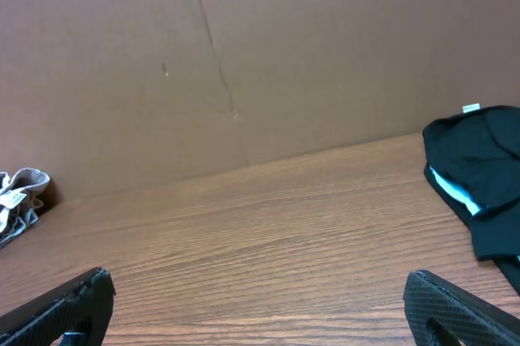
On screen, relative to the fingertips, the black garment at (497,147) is higher.
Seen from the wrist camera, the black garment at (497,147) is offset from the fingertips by 30 cm right.
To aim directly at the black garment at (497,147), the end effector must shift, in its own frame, down.
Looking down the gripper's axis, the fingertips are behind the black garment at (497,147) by 30 cm.
